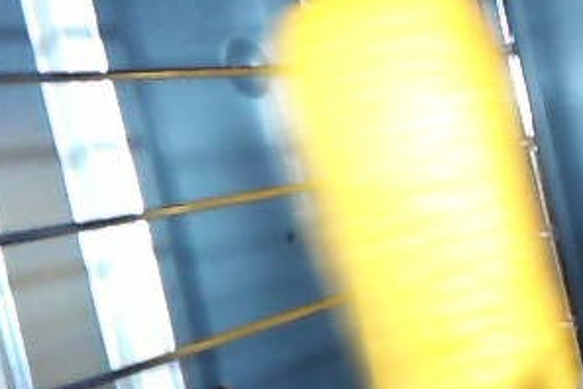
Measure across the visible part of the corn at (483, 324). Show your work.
Actual size ≈ 4.1 cm
Endpoints: (358, 358), (566, 303)
Size in the image = √((566 − 358)² + (358 − 303)²) = 215 px
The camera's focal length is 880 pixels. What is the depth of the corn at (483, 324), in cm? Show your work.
Depth = focal length × actual size / size in the image = 880 × 4.1 / 215 = 16.8 cm
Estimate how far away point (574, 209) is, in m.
0.32
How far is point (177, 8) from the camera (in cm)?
24.1
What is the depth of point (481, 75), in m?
0.17
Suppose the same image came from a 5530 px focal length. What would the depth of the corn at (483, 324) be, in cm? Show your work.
Depth = focal length × actual size / size in the image = 5530 × 4.1 / 215 = 105.5 cm
